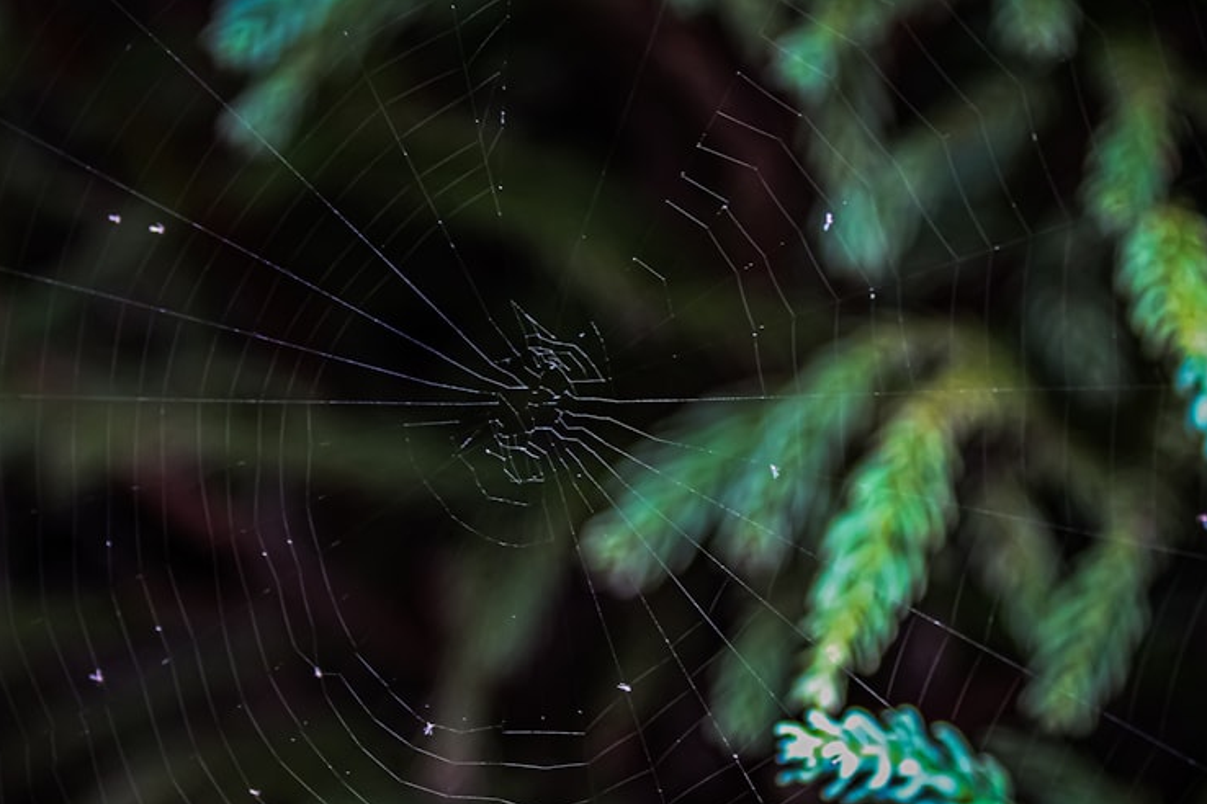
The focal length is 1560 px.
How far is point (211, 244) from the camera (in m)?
0.395
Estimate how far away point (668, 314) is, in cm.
36.0
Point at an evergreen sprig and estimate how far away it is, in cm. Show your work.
Location: (890, 530)
Edge pixels: (808, 706), (965, 366)
Apparent span = √((965 - 808)² + (706 - 366)²) = 374 px
Real span ≈ 7.0 cm
Distance = focal length × real span / apparent span = 1560 × 7.0 / 374 = 29.2 cm
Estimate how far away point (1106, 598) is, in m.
0.301
